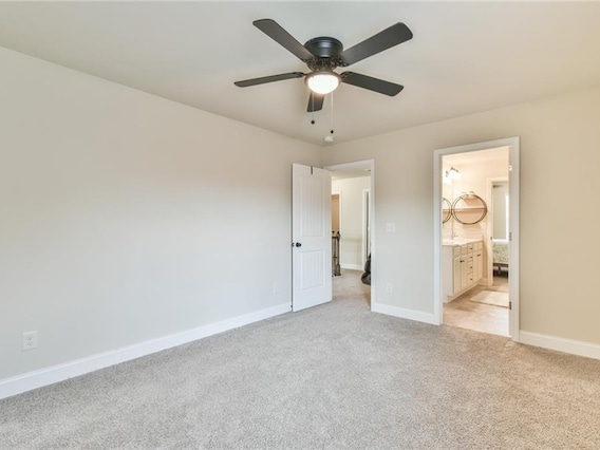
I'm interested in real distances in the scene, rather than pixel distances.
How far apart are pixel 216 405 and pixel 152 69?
2.54m

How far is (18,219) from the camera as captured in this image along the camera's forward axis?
7.15 feet

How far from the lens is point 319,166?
479 cm

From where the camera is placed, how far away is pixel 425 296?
12.1 feet

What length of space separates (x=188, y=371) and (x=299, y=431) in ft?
3.83

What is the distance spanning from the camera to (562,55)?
2.14 m

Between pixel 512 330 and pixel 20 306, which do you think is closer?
pixel 20 306

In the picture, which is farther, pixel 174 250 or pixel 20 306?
pixel 174 250

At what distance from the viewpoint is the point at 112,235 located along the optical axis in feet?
8.57

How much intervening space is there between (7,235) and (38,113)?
918mm

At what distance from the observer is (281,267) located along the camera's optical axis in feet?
13.4

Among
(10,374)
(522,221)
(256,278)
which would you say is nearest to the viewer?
(10,374)

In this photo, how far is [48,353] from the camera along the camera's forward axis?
7.57 ft

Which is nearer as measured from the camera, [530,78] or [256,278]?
[530,78]

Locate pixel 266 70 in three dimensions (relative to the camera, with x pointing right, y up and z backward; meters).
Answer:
(-0.26, 1.22, -2.37)

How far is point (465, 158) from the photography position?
5556 millimetres

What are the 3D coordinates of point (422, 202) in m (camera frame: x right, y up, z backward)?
(1.52, 0.28, -3.72)

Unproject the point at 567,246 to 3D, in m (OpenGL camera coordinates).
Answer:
(2.52, -0.20, -2.78)

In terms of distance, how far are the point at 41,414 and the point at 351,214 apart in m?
6.84

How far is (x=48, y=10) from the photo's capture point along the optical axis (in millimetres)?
1745

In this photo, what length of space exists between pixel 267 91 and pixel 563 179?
289 centimetres

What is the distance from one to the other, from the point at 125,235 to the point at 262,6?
213 cm

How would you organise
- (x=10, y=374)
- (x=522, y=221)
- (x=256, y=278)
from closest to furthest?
(x=10, y=374), (x=522, y=221), (x=256, y=278)
